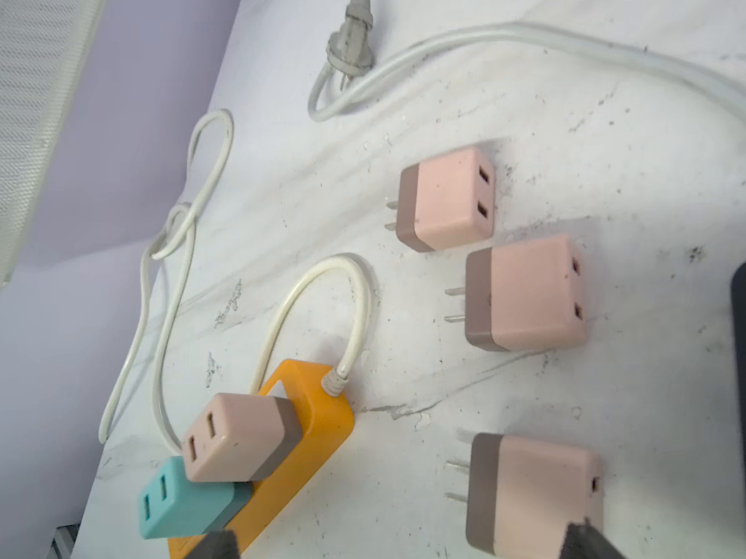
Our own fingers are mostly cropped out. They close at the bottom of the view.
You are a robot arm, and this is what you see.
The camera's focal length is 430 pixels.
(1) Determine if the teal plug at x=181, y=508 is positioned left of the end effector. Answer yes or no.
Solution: Yes
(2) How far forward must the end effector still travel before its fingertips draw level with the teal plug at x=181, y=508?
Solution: Approximately 0.089 meters
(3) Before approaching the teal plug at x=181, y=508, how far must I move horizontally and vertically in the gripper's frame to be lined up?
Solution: Left by 0.106 meters; down by 0.096 meters
